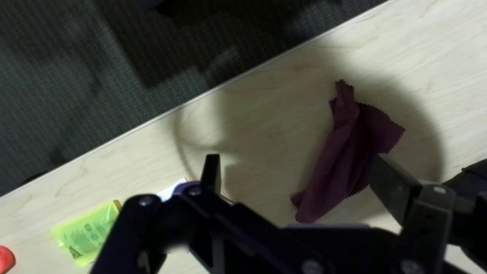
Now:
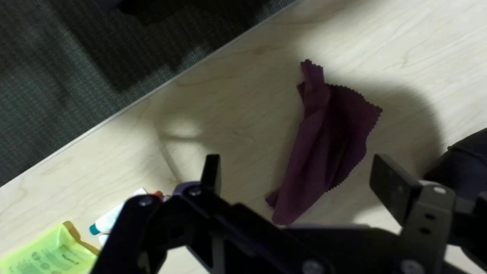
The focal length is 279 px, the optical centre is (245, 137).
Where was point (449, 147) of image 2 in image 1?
[463, 169]
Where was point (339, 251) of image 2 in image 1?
on the gripper
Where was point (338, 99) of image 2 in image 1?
[366, 116]
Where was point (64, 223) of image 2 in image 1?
[114, 201]
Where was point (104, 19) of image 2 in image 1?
[141, 18]
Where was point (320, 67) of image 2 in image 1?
[352, 87]
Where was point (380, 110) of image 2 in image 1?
[403, 129]
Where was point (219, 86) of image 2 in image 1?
[261, 95]
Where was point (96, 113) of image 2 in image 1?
[124, 106]
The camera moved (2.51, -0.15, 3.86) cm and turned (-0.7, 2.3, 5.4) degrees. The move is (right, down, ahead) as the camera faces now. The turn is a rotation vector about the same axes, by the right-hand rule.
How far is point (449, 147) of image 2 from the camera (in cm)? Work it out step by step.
Same point in image 1: (463, 169)
Lens distortion: small
Corrected for the turn = (463, 169) rotated by (0.7, -2.3, -5.4) degrees = (447, 145)
Shift in x = 447 - 449 = -2 px, too small to triangulate
Depth by eye ~ 28.6 cm
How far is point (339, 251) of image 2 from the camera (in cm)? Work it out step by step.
Same point in image 1: it moves with the camera, so can't triangulate
Depth by eye ~ 8.6 cm
